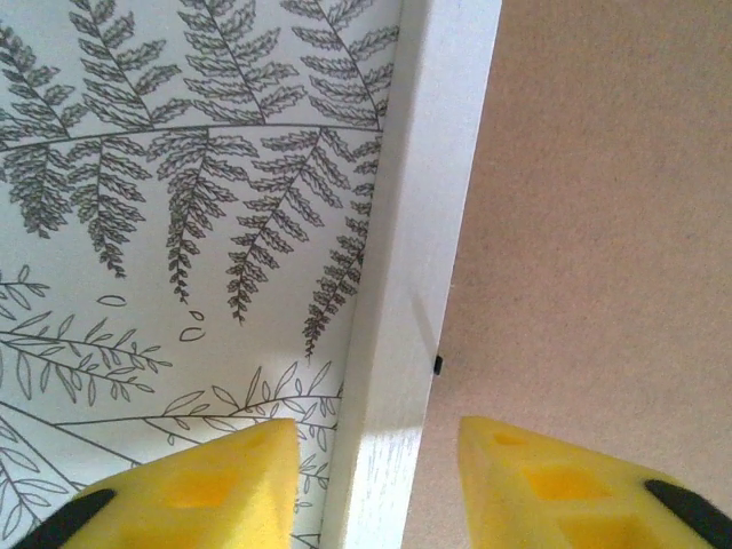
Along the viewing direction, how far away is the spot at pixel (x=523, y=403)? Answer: 4.9 inches or so.
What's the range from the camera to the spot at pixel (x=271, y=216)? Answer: Estimated at 3.8 inches.
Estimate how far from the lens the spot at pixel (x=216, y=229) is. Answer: 3.7 inches, roughly.
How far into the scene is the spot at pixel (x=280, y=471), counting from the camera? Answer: Maybe 3.1 inches.
